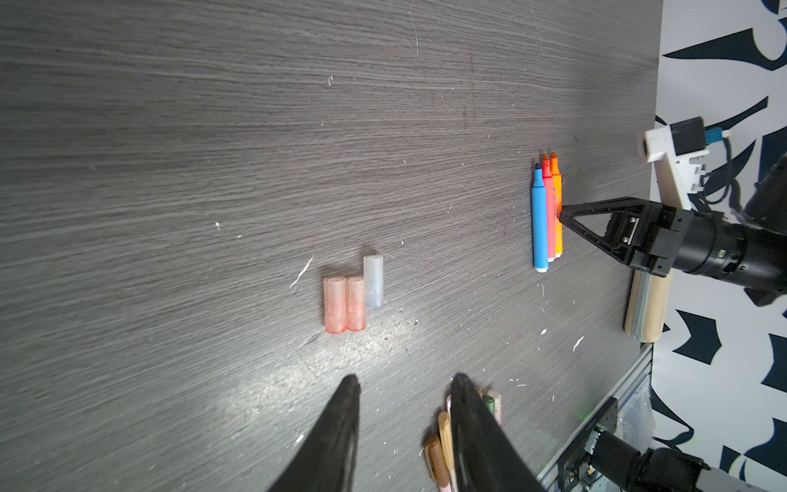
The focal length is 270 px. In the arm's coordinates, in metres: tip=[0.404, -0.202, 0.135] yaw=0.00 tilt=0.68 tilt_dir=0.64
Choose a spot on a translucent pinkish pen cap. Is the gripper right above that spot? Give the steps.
Translucent pinkish pen cap: pixel (334, 289)
Where the gripper would land: (307, 300)
Error right in the image ≈ 0.015 m
Error up in the image ≈ 0.008 m
Image right, in the arm's axes = (cos(yaw), sin(yaw)) = (cos(0.00), sin(0.00)) = (1.000, 0.000)
Image up, in the arm's axes = (-sin(yaw), cos(yaw)) = (0.000, 1.000)
Move = error right × image right + error up × image up = 0.015 × (1.000, 0.000) + 0.008 × (0.000, 1.000) = (0.015, 0.008) m
Goal = tip + move = (0.404, -0.202) + (0.015, 0.008) = (0.419, -0.194) m
Distance to move = √(0.015² + 0.008²) = 0.017 m
Lined up (within 0.02 m)? 0.017 < 0.02, so yes
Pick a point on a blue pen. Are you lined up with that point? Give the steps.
Blue pen: pixel (539, 192)
Where the gripper would land: (307, 300)
Error right in the image ≈ 0.260 m
Error up in the image ≈ 0.079 m
Image right, in the arm's axes = (cos(yaw), sin(yaw)) = (cos(0.00), sin(0.00)) = (1.000, 0.000)
Image up, in the arm's axes = (-sin(yaw), cos(yaw)) = (0.000, 1.000)
Move = error right × image right + error up × image up = 0.260 × (1.000, 0.000) + 0.079 × (0.000, 1.000) = (0.260, 0.079) m
Goal = tip + move = (0.404, -0.202) + (0.260, 0.079) = (0.664, -0.123) m
Distance to move = √(0.260² + 0.079²) = 0.272 m
Lined up (within 0.02 m)? 0.272 ≥ 0.02, so no
